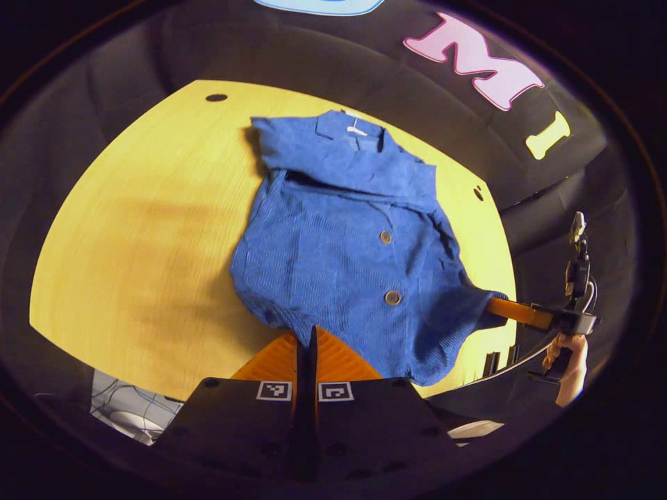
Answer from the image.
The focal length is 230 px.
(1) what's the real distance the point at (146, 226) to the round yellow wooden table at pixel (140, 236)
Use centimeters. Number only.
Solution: 1.9
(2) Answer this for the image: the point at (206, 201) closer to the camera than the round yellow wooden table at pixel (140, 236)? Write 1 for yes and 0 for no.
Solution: 0
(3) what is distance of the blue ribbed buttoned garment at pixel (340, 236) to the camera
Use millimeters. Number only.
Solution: 321
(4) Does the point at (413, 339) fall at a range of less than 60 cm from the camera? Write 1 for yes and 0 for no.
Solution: 1
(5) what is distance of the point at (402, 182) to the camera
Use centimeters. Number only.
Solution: 40.3
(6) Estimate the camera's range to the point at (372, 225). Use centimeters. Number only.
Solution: 34.7
